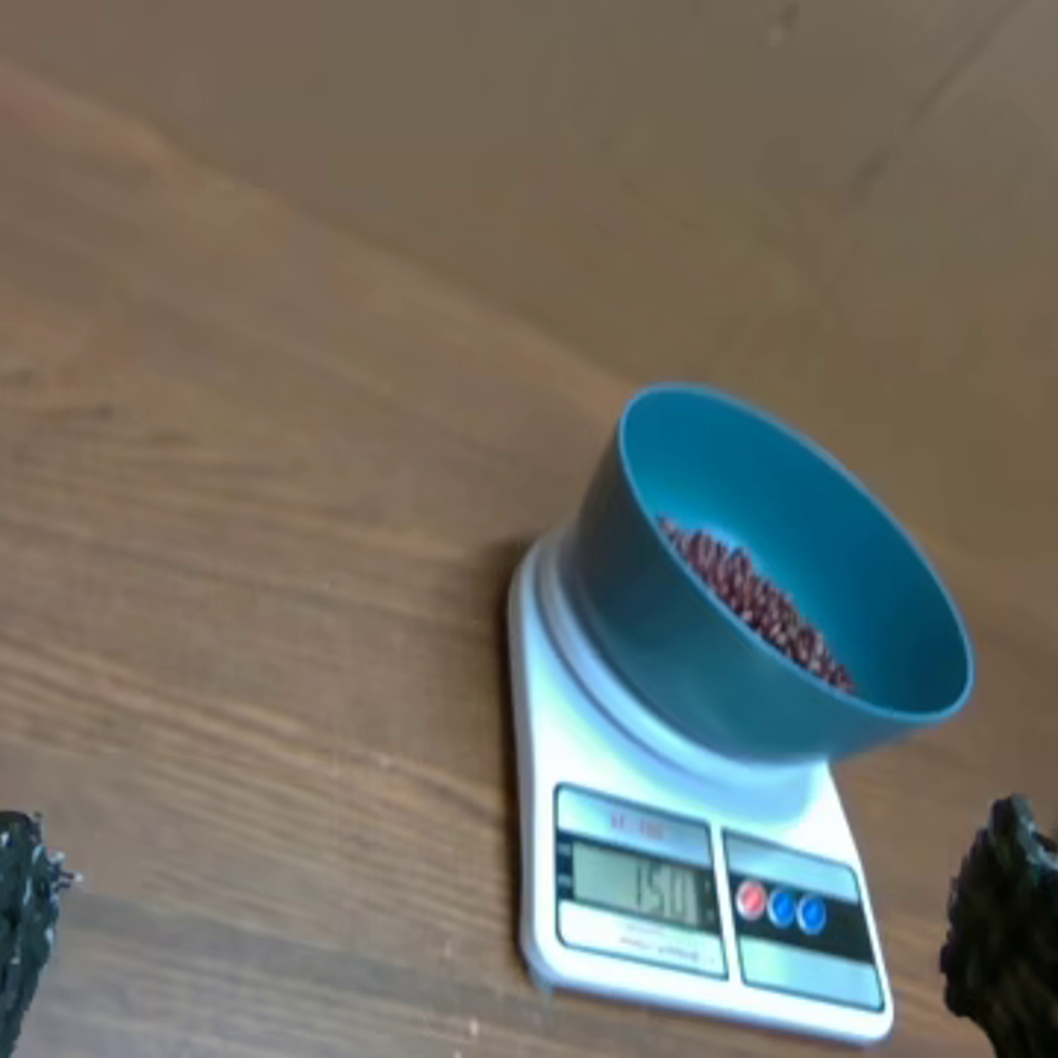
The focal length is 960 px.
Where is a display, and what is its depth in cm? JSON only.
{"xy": [630, 883], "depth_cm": 31.8}
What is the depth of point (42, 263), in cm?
41.0
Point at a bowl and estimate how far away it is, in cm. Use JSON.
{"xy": [709, 465], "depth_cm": 43.5}
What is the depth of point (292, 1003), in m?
0.252
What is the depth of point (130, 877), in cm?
25.2
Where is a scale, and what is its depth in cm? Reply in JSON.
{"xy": [697, 897], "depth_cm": 32.9}
